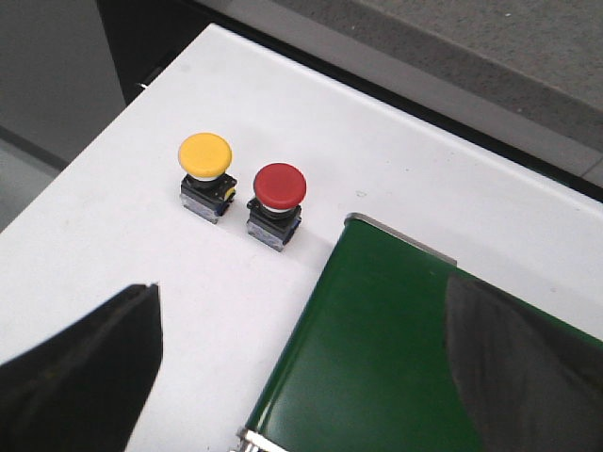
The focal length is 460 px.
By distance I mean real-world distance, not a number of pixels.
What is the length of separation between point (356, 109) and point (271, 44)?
121mm

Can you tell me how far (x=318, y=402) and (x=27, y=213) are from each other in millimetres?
268

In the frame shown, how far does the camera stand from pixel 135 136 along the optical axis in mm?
417

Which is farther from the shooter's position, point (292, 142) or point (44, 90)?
point (44, 90)

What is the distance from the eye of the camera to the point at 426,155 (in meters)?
0.451

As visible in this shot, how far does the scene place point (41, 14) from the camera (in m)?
0.661

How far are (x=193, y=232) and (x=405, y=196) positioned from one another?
7.52 inches

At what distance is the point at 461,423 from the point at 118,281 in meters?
0.253

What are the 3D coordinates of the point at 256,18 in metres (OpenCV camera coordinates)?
(-0.048, -0.196, 0.487)

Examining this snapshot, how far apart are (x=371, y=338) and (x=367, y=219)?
82mm

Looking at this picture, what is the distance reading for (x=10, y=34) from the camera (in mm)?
751

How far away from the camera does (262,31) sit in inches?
19.68

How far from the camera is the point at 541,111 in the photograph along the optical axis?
40.5cm

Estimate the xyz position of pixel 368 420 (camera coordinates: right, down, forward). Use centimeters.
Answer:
(3.8, 12.2, 26.3)

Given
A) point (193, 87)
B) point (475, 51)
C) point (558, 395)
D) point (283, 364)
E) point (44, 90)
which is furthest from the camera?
point (44, 90)

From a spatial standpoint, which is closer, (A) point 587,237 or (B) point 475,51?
(B) point 475,51

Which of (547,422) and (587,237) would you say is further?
(587,237)

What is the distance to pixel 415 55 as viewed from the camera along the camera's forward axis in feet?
1.392

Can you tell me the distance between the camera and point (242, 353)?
1.097 feet

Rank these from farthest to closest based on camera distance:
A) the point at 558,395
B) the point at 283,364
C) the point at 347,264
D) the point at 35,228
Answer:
the point at 35,228 > the point at 347,264 > the point at 283,364 > the point at 558,395

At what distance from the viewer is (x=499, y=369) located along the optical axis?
0.087 meters

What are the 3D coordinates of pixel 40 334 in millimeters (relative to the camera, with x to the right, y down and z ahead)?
(-182, 90, 323)

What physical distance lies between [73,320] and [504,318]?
320 mm
